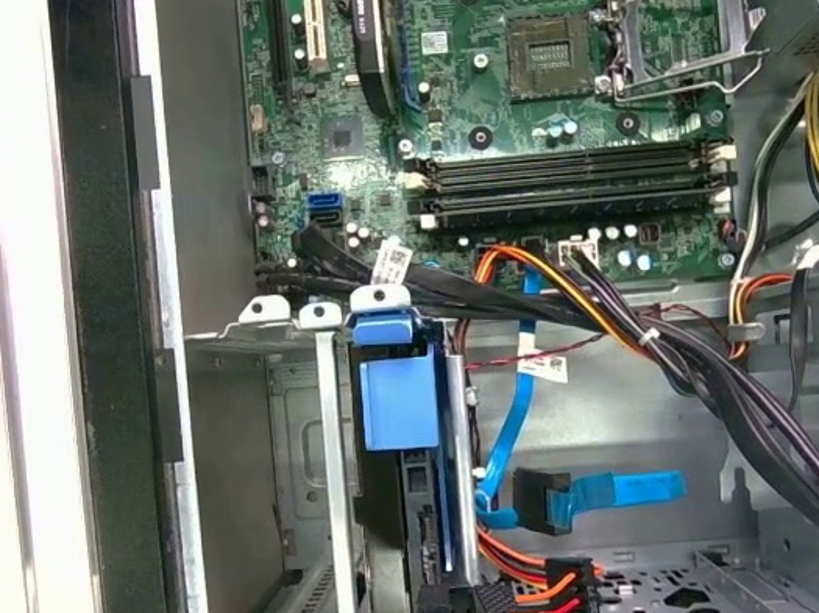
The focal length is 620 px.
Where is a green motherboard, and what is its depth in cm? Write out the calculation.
Location: (518, 89)
Endpoints: (250, 138), (729, 138)
Apparent span = 729 - 250 = 479 px
True span ≈ 24.2 cm
Distance = focal length × true span / apparent span = 620 × 24.2 / 479 = 31.3 cm
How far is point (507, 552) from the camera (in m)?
0.23
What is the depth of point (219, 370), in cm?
25.7
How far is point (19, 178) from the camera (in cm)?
34.9
